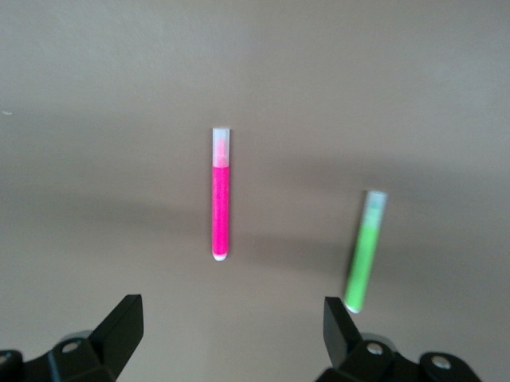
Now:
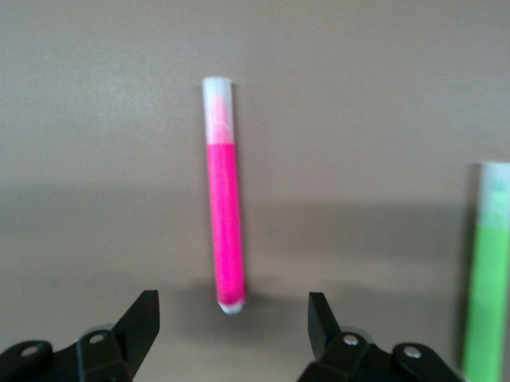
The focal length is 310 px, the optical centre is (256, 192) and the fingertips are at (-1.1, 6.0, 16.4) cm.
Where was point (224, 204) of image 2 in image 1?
[220, 201]
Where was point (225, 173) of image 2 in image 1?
[222, 184]
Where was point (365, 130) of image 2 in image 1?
[307, 165]
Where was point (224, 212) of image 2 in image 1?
[220, 205]
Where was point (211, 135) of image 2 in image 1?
[215, 162]
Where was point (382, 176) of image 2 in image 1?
[313, 192]
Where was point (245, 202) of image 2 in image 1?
[233, 200]
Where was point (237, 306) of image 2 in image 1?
[223, 256]
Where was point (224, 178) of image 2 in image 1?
[221, 186]
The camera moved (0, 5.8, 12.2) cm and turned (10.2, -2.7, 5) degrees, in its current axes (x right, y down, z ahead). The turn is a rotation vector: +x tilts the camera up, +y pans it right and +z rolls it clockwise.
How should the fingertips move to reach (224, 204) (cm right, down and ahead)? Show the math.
Match in image 1: (220, 201)
Lens distortion: small
Without the rotation = (220, 201) rotated by (-10.2, 2.7, -5) degrees = (238, 259)
Disparity in y = 259 − 204 = 55 px
Pixels from centre = 259 − 192 = 67 px
Depth = (focal length × move down − pixels from centre × move ahead) / disparity = (310 × 5.8 − 67 × 12.2) / 55 = (1798 − 817.4) / 55 = 980.6 / 55 = 17.8 cm
Right of the camera = (x − centre x) × depth / focal length = (224 − 256) × 17.8 / 310 = -1.8 cm
Down from the camera = (y − centre y) × depth / focal length = (204 − 192) × 17.8 / 310 = 0.7 cm
From the fingertips = (right, down, depth) − fingertips = (-1.8, 0.7, 17.8) − (-1.1, 6.0, 16.4) = (-0.7, -5.3, 1.4) cm
Between the fingers? no
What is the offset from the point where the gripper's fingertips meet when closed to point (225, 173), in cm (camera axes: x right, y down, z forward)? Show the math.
Match in image 1: (222, 184)
Lens distortion: small
Without the rotation = (222, 184) rotated by (-10.2, 2.7, -5) degrees = (238, 242)
Disparity in y = 242 − 173 = 69 px
Pixels from centre = 242 − 192 = 50 px
Depth = (focal length × move down − pixels from centre × move ahead) / disparity = (310 × 5.8 − 50 × 12.2) / 69 = (1798 − 610) / 69 = 1188 / 69 = 17.2 cm
Right of the camera = (x − centre x) × depth / focal length = (225 − 256) × 17.2 / 310 = -1.7 cm
Down from the camera = (y − centre y) × depth / focal length = (173 − 192) × 17.2 / 310 = -1.1 cm
From the fingertips = (right, down, depth) − fingertips = (-1.7, -1.1, 17.2) − (-1.1, 6.0, 16.4) = (-0.6, -7.1, 0.8) cm
Between the fingers? no
